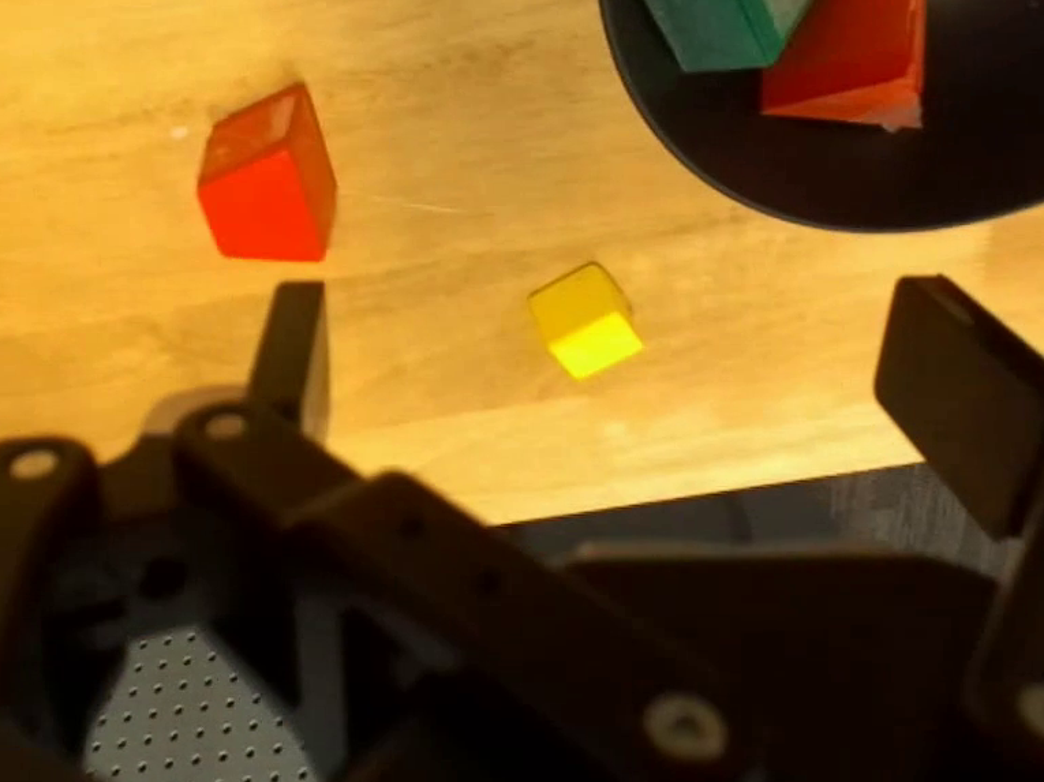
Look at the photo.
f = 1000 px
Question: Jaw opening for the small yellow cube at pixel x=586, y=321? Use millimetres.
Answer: 31 millimetres wide.

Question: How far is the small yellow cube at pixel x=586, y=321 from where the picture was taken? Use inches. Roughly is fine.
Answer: Somewhere near 13 inches.

